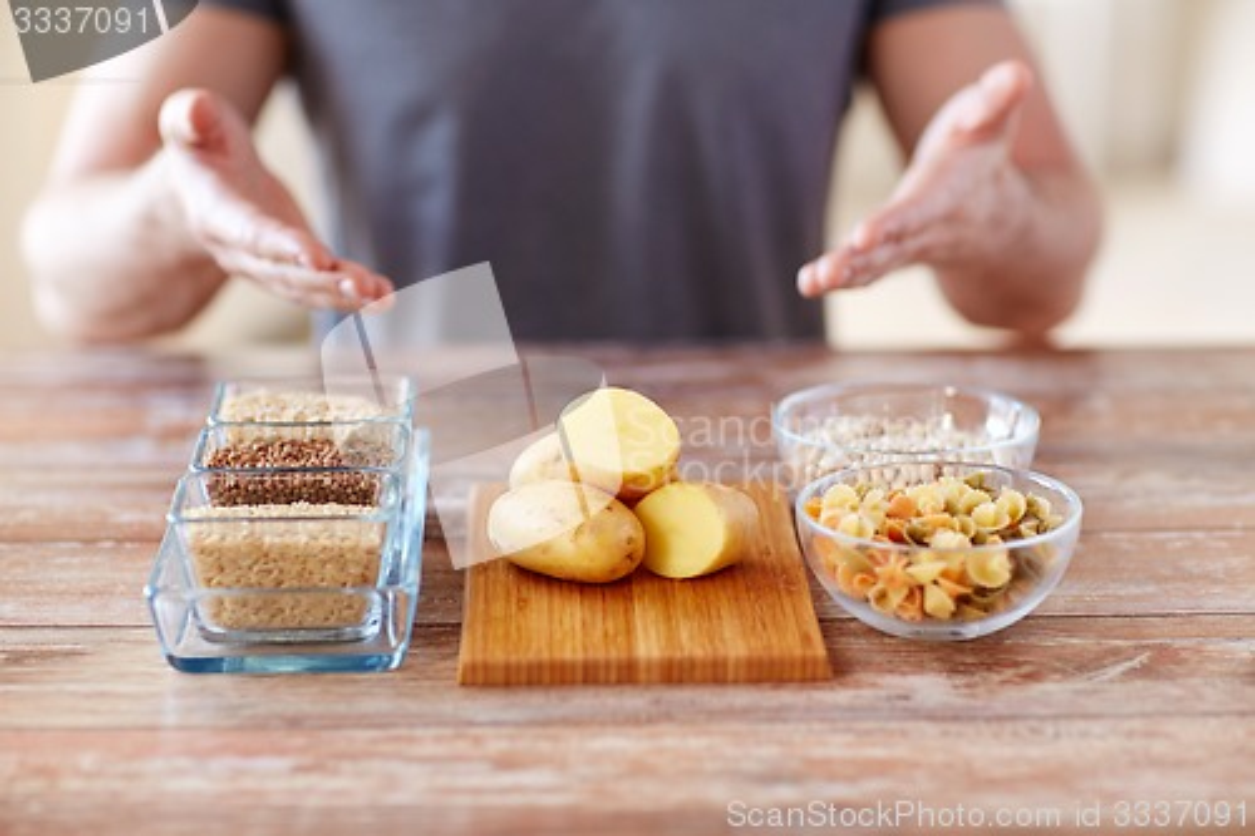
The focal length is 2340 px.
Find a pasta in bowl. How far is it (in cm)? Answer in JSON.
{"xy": [937, 543], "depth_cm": 103.4}
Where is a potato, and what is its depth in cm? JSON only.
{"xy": [566, 530], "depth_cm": 107.4}
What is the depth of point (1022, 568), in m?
1.037
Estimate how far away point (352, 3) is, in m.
1.600
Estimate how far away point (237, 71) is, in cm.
161.1
